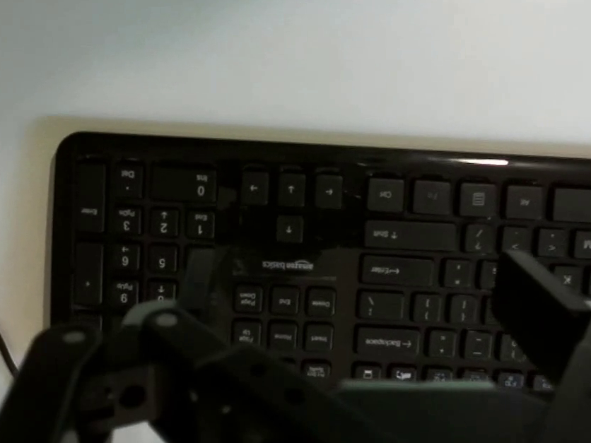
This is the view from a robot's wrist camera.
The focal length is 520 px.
Input: What's the 3D distance the spot at (118, 73) to the spot at (465, 354) (centimetres)? Reply in plain English.
Output: The Euclidean distance from the spot at (118, 73) to the spot at (465, 354) measures 23 centimetres.
Input: Which is the more distant of the spot at (118, 73) and the spot at (559, 294)? Reply in plain English.
Output: For the spot at (118, 73) versus the spot at (559, 294), the deeper object is the spot at (118, 73).
Input: Tell me if the spot at (540, 433) is farther away than the spot at (148, 150).
Output: No.
Input: The spot at (465, 354) closer than 50 centimetres to the lens?
Output: Yes.
Input: What is the depth value of the spot at (577, 67) (centimetres)? Reply in plain English.
Output: The spot at (577, 67) is at a depth of 28 centimetres.
